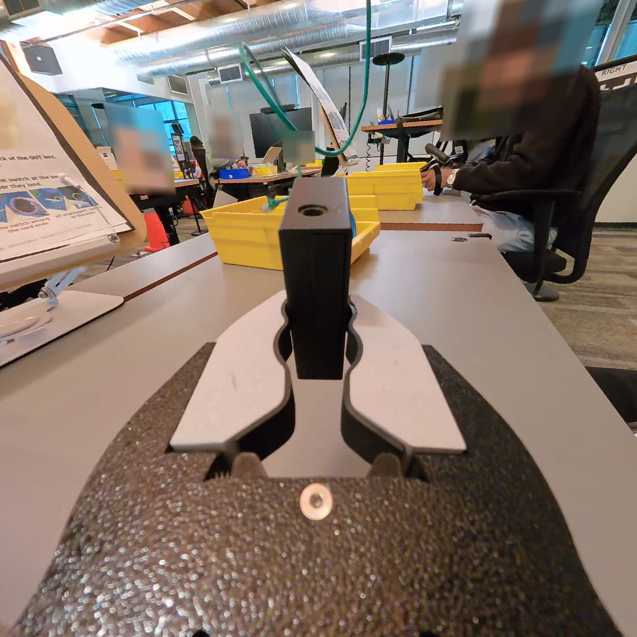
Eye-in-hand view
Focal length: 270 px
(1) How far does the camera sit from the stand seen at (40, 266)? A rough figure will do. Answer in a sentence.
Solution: I'd estimate 11 inches.
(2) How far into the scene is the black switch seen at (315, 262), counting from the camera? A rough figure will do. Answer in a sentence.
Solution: It's roughly 4 inches from the lens.
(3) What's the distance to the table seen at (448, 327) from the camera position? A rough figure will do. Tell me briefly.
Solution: 12 inches.
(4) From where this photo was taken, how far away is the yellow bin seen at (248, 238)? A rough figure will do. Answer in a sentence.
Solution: I'd estimate 19 inches.
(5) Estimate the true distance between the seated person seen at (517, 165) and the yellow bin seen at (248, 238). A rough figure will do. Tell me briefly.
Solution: Roughly 38 inches.
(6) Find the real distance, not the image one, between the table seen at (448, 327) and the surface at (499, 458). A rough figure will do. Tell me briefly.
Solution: Roughly 11 inches.
